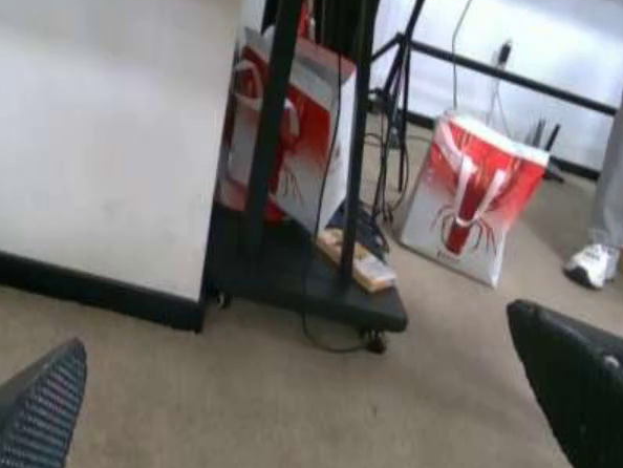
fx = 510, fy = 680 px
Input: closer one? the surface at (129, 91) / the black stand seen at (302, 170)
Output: the surface at (129, 91)
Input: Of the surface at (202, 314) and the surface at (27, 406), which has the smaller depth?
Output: the surface at (27, 406)
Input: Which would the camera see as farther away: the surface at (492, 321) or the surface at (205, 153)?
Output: the surface at (492, 321)
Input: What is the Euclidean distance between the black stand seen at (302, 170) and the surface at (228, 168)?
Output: 203 mm
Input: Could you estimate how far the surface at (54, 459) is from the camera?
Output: 92 mm
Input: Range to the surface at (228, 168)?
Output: 1187 mm
